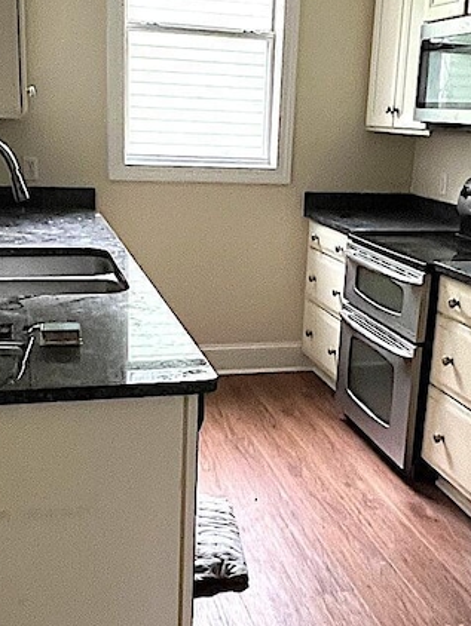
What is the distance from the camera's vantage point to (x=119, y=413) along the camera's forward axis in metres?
1.52

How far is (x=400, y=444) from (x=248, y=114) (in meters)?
1.97

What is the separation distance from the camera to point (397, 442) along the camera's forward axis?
3173 mm

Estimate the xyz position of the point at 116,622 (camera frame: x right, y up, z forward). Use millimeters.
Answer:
(-242, -633, 1632)

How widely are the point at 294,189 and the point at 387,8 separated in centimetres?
100

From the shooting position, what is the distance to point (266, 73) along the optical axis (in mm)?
4171

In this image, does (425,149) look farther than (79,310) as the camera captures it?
Yes

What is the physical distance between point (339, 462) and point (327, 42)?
2177 millimetres

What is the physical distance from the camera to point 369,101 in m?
4.21

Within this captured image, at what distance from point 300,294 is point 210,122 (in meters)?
1.05

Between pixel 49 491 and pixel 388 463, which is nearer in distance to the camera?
pixel 49 491

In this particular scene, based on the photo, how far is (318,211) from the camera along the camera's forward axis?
4.27 m

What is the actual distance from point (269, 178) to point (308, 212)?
0.91 ft

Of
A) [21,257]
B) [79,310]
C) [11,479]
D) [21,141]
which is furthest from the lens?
[21,141]

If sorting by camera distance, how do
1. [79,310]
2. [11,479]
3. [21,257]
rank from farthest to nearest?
[21,257], [79,310], [11,479]

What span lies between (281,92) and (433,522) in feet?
7.63

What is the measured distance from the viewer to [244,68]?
414cm

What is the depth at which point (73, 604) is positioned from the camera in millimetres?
1602

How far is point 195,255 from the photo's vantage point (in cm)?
424

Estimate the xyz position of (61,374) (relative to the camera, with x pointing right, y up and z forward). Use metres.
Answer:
(-0.33, -0.12, 1.54)

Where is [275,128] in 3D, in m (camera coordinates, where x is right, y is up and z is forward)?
(0.21, 0.96, 4.18)

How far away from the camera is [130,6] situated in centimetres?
393
